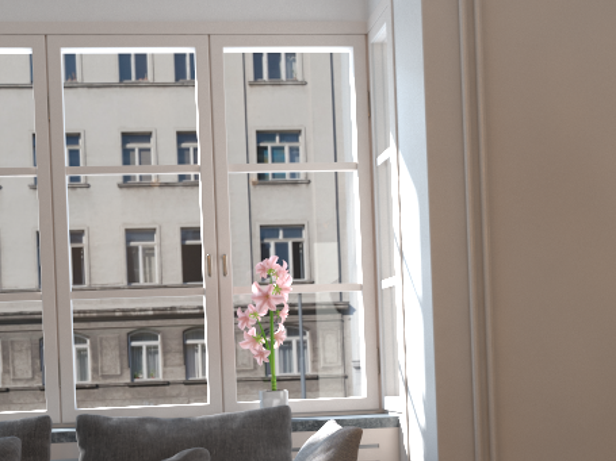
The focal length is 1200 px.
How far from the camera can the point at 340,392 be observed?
5717cm

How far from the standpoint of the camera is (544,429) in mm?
4332

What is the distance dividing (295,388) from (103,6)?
52958 millimetres

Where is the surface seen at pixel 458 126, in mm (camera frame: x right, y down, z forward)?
(543, -371, 4408)

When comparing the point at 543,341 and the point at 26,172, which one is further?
the point at 26,172

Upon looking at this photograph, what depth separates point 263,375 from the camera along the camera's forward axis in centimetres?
5781

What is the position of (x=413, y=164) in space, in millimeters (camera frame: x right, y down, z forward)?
(398, -245, 4581)

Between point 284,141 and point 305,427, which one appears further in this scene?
point 284,141

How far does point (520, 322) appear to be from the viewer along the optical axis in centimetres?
436

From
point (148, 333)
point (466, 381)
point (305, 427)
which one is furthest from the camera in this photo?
point (148, 333)

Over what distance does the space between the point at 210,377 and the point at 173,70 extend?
5604cm

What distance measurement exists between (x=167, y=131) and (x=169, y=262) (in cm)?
647

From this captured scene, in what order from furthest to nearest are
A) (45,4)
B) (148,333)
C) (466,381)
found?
(148,333)
(45,4)
(466,381)

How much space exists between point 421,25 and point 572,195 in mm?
825

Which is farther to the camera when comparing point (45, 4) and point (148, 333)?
point (148, 333)

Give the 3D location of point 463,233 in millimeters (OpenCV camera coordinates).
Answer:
(563, 13, 4366)

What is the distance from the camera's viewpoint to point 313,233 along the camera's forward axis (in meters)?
58.5

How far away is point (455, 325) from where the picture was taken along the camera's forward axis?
14.2ft

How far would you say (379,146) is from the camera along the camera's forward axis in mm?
16434

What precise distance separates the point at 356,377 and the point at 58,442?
53.0 metres

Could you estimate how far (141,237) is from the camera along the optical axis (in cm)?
5946

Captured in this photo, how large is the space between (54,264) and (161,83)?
55.9 metres

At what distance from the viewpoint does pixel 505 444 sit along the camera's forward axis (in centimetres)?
430
